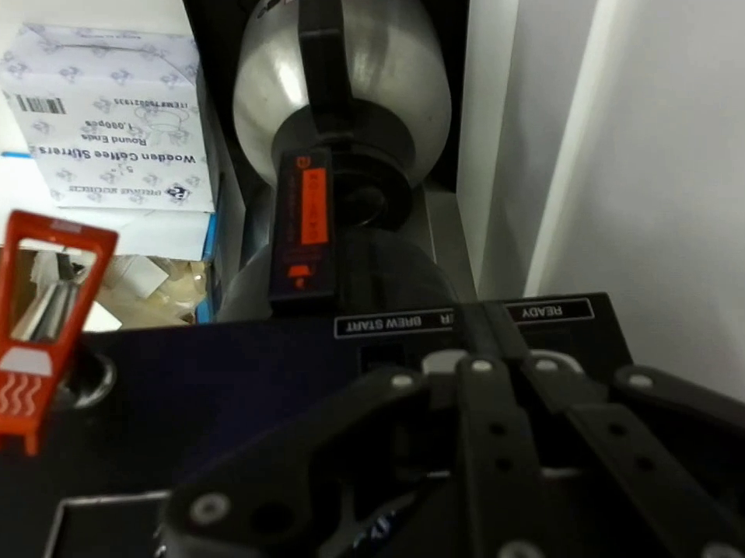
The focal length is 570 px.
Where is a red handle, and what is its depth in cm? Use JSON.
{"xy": [26, 364], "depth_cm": 14.5}
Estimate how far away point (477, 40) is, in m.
0.494
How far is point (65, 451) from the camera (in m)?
0.177
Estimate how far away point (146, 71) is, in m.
0.436
